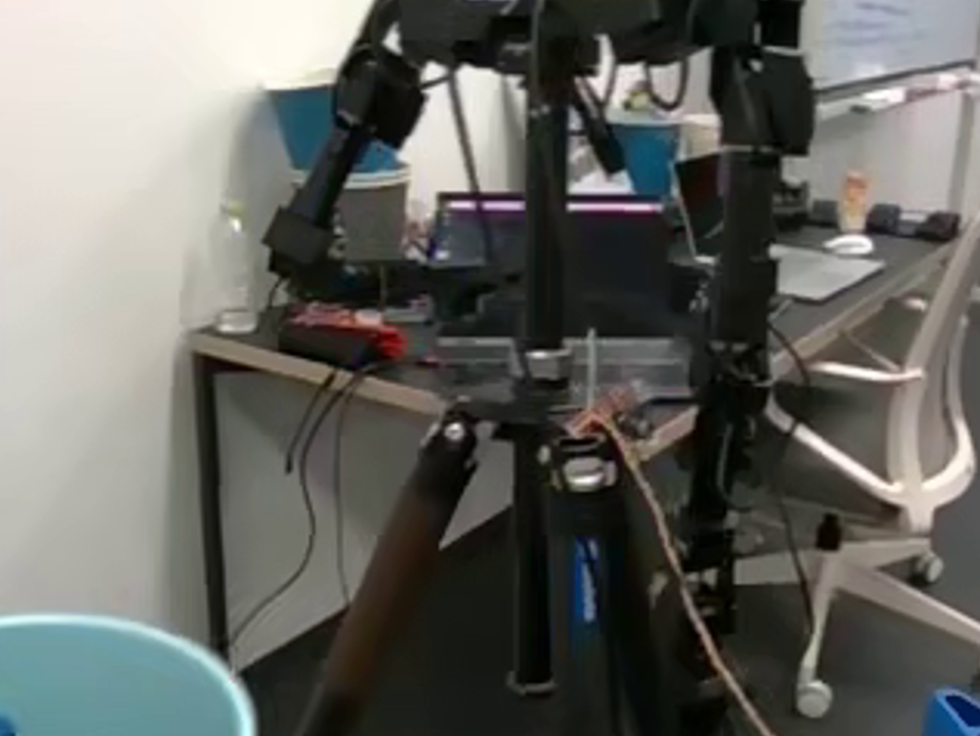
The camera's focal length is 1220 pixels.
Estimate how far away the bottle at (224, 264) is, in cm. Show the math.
Physical size ≈ 20.7 cm
Edge pixels: (224, 202), (224, 332)
Size in the image = 332 - 202 = 130 px
Depth = focal length × physical size / size in the image = 1220 × 20.7 / 130 = 194.3 cm
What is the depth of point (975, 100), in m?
4.618
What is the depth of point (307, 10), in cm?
199.9
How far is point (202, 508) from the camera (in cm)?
202.7
